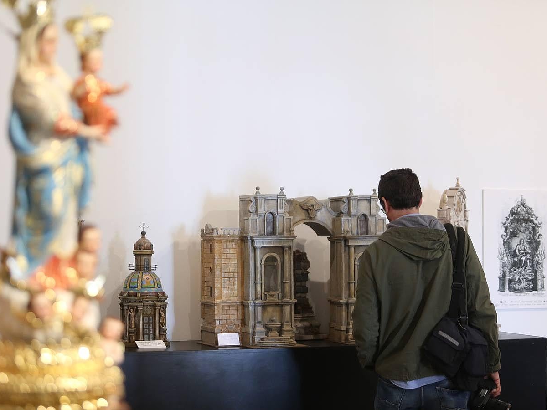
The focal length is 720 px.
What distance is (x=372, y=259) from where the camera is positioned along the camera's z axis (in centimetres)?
354

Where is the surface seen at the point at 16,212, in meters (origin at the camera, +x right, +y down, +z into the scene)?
(-0.67, 0.02, 1.87)

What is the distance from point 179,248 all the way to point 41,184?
3408mm

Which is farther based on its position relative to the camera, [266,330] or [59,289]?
[266,330]

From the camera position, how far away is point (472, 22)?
21.0 feet

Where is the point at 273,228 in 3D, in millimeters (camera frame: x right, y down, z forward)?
(1, 162, 4871)

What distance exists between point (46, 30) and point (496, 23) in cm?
541

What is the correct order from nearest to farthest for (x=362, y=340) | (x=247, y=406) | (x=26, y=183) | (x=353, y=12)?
1. (x=26, y=183)
2. (x=362, y=340)
3. (x=247, y=406)
4. (x=353, y=12)

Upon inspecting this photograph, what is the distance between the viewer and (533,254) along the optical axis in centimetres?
657

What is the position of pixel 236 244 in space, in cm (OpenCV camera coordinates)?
(-25, 27, 483)

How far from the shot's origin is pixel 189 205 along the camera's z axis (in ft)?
17.3

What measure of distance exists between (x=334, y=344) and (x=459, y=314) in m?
1.65

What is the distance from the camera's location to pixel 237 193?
214 inches

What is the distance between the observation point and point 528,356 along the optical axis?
5458 mm

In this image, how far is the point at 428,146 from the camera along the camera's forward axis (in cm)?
614

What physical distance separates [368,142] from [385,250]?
2.50 metres

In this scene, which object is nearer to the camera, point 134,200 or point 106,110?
point 106,110

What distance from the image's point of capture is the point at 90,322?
1872 mm

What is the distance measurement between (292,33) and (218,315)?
234cm

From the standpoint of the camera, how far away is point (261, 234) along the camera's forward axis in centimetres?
479

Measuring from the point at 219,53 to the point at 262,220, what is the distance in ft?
4.73

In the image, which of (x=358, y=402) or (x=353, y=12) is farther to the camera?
(x=353, y=12)

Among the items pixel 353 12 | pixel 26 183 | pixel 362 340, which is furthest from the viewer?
pixel 353 12
